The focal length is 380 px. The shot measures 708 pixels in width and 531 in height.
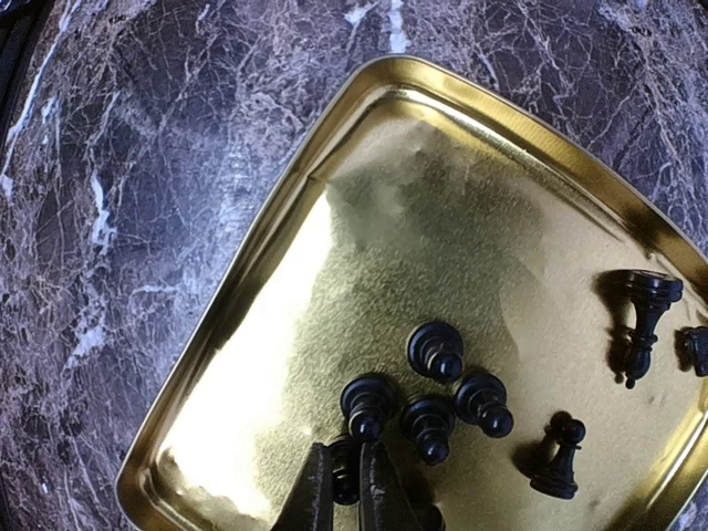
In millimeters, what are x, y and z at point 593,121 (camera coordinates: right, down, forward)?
(84, -49, 103)

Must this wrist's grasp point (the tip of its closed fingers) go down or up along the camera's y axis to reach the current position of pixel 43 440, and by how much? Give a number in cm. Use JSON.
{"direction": "down", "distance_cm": 2.6}

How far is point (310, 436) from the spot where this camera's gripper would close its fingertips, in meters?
0.02

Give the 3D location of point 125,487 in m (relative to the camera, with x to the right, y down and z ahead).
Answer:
(-0.074, 0.075, 0.098)

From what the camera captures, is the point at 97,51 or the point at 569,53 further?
the point at 97,51

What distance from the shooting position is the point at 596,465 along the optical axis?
96 millimetres

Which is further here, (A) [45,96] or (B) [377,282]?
(A) [45,96]

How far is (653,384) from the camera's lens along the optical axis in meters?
0.10

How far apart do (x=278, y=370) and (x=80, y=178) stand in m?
0.11

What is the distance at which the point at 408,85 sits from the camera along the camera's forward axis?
10.5 centimetres

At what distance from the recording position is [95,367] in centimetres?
11.8

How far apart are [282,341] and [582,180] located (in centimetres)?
10.3

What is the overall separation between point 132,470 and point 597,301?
16.1 cm

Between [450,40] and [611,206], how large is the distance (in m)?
0.07

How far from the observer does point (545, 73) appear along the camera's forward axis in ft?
0.34

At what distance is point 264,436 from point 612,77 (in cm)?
17.1

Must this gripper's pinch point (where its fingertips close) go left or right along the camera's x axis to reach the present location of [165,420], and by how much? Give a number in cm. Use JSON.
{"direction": "left", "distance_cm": 5.9}

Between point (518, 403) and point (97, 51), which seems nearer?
point (518, 403)

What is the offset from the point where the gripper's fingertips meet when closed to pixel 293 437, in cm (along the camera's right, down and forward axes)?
(-1.6, 0.0, 1.3)

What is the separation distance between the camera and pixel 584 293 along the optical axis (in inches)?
3.93

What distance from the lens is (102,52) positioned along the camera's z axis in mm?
125

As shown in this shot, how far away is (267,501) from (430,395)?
0.06 m

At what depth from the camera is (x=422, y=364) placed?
0.10 m

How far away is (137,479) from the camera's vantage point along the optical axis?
0.342 ft

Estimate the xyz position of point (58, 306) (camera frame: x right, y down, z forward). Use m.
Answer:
(-0.114, 0.016, 0.121)
